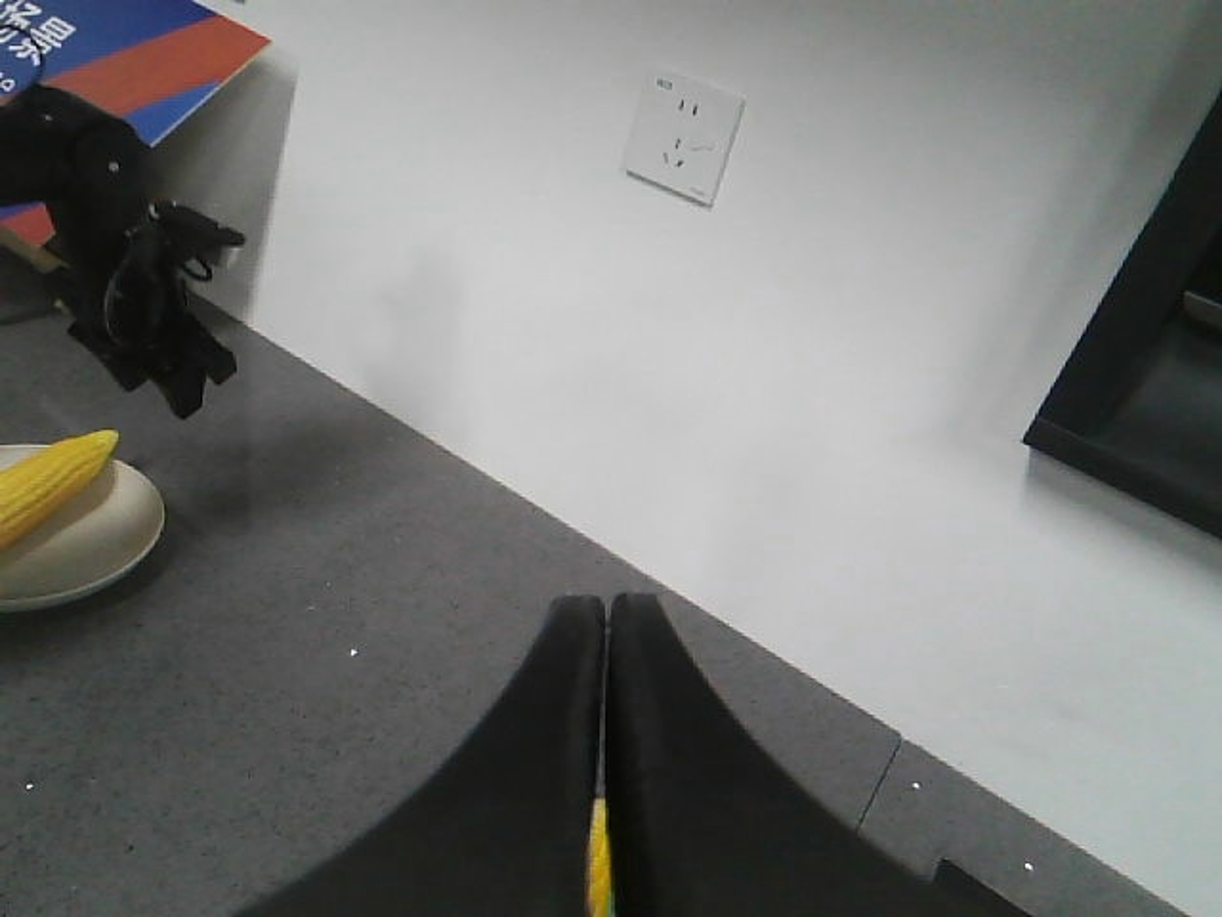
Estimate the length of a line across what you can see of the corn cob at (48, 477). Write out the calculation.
Actual size ≈ 4.4 cm
Edges: (32, 455), (66, 501)
Apparent size = √((66 − 32)² + (501 − 455)²) = 57 px
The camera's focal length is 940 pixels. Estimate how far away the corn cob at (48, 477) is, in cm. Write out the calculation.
Distance from the camera = focal length × actual size ÷ apparent size = 940 × 4.4 ÷ 57 = 72.6 cm
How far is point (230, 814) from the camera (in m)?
0.587
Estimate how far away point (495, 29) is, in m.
0.814
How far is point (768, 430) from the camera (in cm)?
79.4
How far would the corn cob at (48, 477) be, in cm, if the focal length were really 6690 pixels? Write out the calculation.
Distance from the camera = focal length × actual size ÷ apparent size = 6690 × 4.4 ÷ 57 = 516.4 cm
